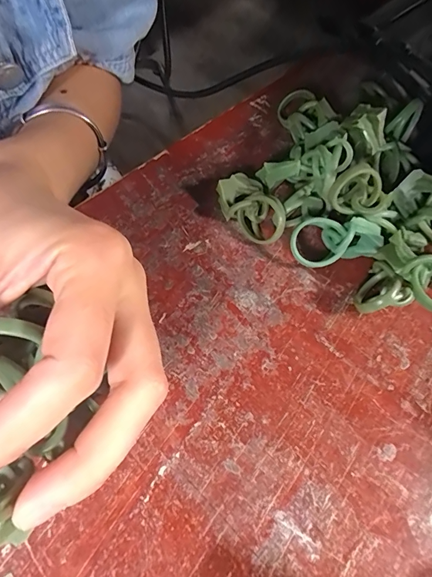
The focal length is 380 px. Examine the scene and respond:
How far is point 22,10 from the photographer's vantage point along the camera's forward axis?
0.639ft

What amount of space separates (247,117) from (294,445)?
203mm

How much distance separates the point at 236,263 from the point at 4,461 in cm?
13.2

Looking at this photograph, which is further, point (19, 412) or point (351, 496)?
point (351, 496)

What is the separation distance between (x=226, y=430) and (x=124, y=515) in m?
0.048

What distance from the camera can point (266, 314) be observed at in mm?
184

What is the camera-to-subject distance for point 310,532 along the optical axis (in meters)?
0.142

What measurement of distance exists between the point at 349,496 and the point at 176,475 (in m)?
0.068

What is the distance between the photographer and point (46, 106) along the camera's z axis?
0.233 metres

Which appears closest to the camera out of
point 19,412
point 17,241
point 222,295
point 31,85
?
point 19,412

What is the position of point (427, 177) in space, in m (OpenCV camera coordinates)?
(0.105, -0.055, 0.189)

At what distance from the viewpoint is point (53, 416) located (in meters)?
0.099

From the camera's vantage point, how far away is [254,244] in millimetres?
202

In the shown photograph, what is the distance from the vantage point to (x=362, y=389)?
16.9cm

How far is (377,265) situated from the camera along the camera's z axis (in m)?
0.185

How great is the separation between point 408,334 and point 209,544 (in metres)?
0.127

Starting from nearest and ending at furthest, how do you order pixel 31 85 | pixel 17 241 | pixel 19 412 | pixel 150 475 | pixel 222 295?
1. pixel 19 412
2. pixel 17 241
3. pixel 150 475
4. pixel 222 295
5. pixel 31 85

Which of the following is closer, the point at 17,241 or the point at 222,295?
the point at 17,241

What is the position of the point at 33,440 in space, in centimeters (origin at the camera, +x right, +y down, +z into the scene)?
(-4.7, 3.9, 9.8)

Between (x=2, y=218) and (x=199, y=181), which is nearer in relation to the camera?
(x=2, y=218)

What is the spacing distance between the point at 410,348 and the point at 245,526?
109 mm

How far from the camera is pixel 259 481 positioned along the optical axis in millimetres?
149

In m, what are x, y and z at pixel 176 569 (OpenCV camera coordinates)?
(-0.014, 0.098, 0.133)
